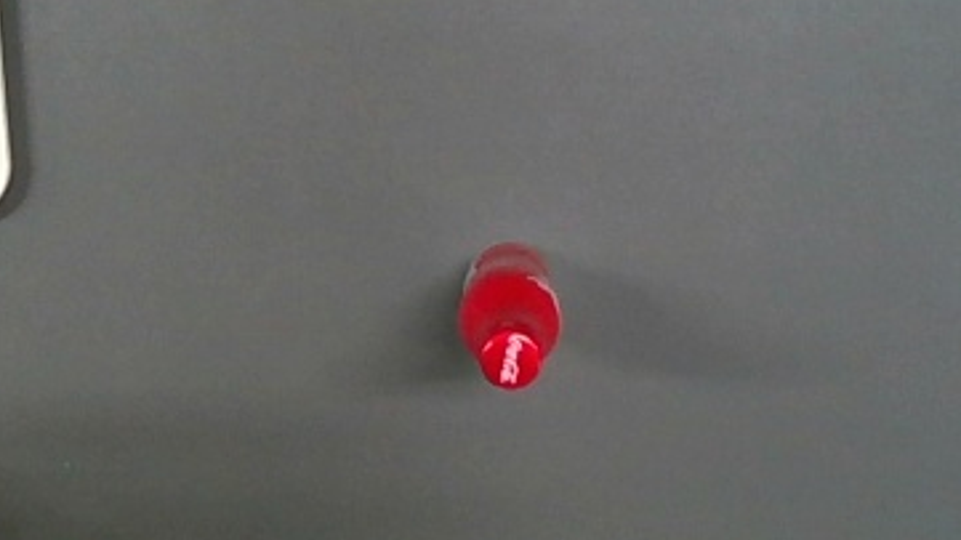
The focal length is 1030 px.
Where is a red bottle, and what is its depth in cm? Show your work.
Location: (509, 309)
Edge pixels: (460, 332), (553, 301)
Size in the image = √((553 − 460)² + (332 − 301)²) = 98 px
True size ≈ 4.8 cm
Depth = focal length × true size / size in the image = 1030 × 4.8 / 98 = 50.4 cm
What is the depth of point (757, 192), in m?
0.62
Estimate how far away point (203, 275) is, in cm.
63.5
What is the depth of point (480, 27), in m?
0.61
